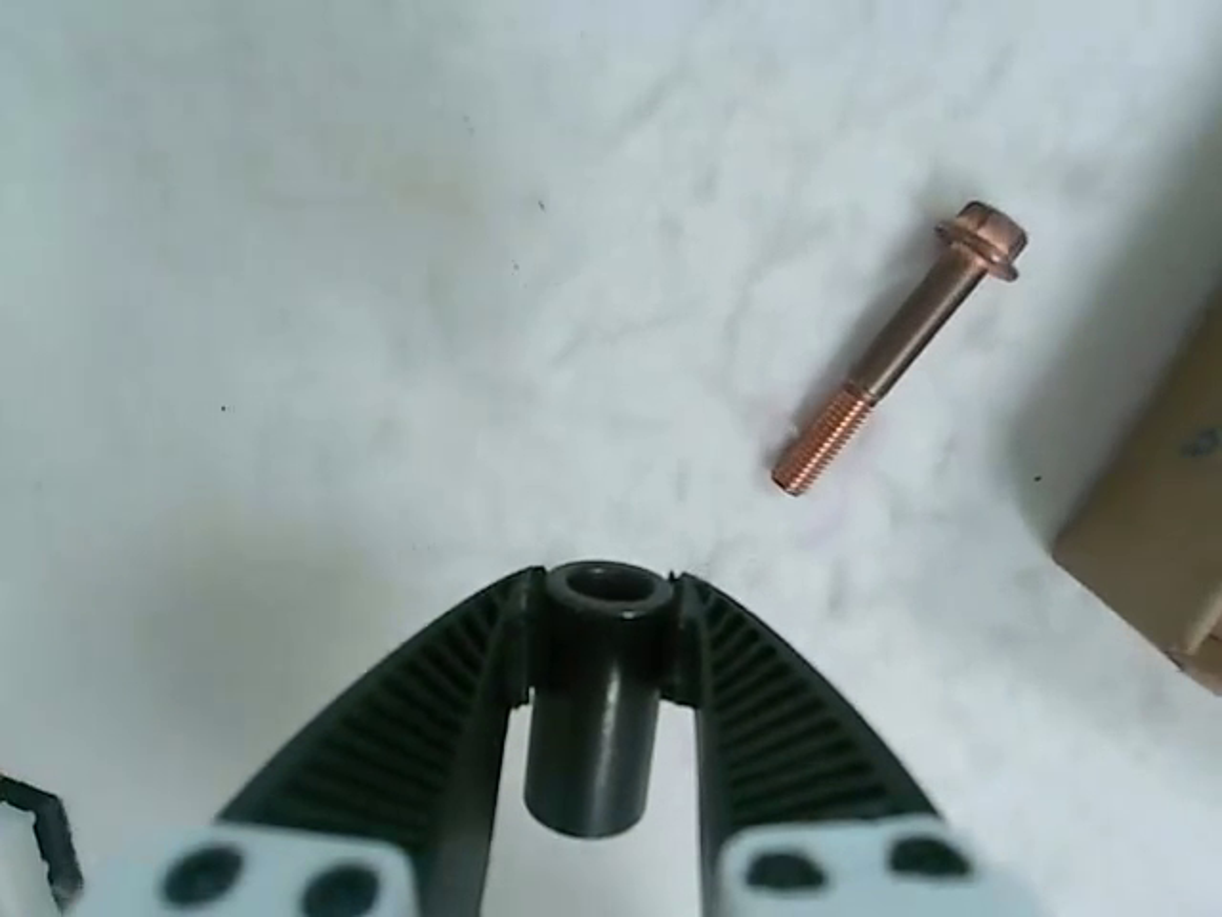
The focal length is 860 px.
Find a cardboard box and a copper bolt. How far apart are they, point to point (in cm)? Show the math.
Cardboard box: at (1163, 522), depth: about 18.0 cm
Copper bolt: at (902, 344), depth: about 19.1 cm
Offset in the image plane: about 6.3 cm
Depth offset = 19.1 - 18.0 = 1.1 cm
Straight-line distance = sqrt(offset in the image plane^2 + depth offset^2) = sqrt(6.3^2 + 1.1^2) = 6.4 cm
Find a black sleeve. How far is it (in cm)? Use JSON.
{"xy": [596, 709], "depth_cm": 12.5}
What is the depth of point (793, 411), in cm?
20.6
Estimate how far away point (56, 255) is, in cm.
19.9
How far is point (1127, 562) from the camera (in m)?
0.186
